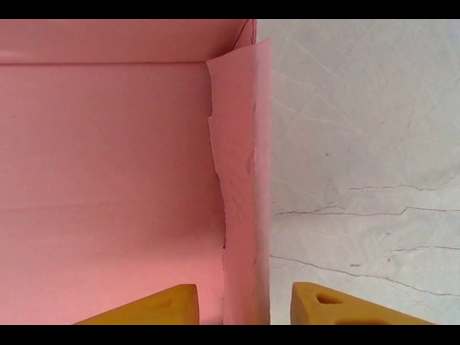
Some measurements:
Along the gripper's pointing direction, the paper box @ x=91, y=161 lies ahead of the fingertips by 2.9 centimeters.
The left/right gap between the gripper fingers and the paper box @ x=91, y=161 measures 4.7 centimeters to the left.
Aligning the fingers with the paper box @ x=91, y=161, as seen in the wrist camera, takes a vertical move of 2.8 centimeters up.
